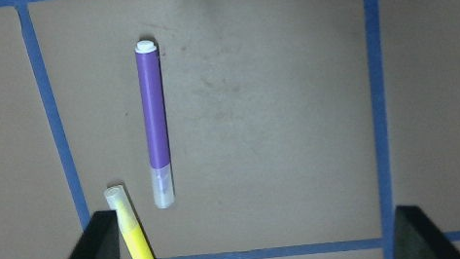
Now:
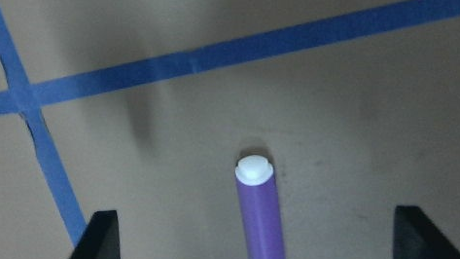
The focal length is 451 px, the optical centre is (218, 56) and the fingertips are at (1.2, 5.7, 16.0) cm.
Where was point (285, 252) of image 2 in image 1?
[165, 107]
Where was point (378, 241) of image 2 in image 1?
[217, 100]
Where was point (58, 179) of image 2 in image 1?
[34, 49]
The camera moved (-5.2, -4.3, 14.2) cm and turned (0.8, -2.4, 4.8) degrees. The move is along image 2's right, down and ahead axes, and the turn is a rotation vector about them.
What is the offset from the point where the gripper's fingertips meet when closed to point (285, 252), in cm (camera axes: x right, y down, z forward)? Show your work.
Match in image 1: (165, 107)
Lens distortion: small
Without the rotation = (165, 107) rotated by (-0.8, 2.4, -4.8) degrees = (189, 117)
Parallax in y = 117 - 252 = -135 px
Pixels from centre = 117 - 56 = 61 px
Depth = (focal length * move down - pixels from centre * move ahead) / parallax = (451 * (-4.3) - 61 * 14.2) / (-135) = (-1939.3 - 866.2) / (-135) = -2805.5 / (-135) = 20.8 cm
Right of the camera = (x - centre x) * depth / focal length = (285 - 218) * 20.8 / 451 = 3.1 cm
Down from the camera = (y - centre y) * depth / focal length = (252 - 56) * 20.8 / 451 = 9.0 cm
Offset = (right, down, depth) - fingertips = (3.1, 9.0, 20.8) - (1.2, 5.7, 16.0) = (1.9, 3.3, 4.8) cm
Is that point where the fingertips would close? no
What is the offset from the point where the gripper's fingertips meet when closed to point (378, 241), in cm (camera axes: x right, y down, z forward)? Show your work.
Match in image 1: (217, 100)
Lens distortion: small
Without the rotation = (217, 100) rotated by (-0.8, 2.4, -4.8) degrees = (240, 106)
Parallax in x = 240 - 378 = -138 px
Pixels from centre = 240 - 218 = 22 px
Depth = (focal length * move right - pixels from centre * move ahead) / parallax = (451 * (-5.2) - 22 * 14.2) / (-138) = (-2345.2 - 312.4) / (-138) = -2657.6 / (-138) = 19.3 cm
Right of the camera = (x - centre x) * depth / focal length = (378 - 218) * 19.3 / 451 = 6.8 cm
Down from the camera = (y - centre y) * depth / focal length = (241 - 56) * 19.3 / 451 = 7.9 cm
Offset = (right, down, depth) - fingertips = (6.8, 7.9, 19.3) - (1.2, 5.7, 16.0) = (5.6, 2.2, 3.3) cm
Is that point where the fingertips would close? no
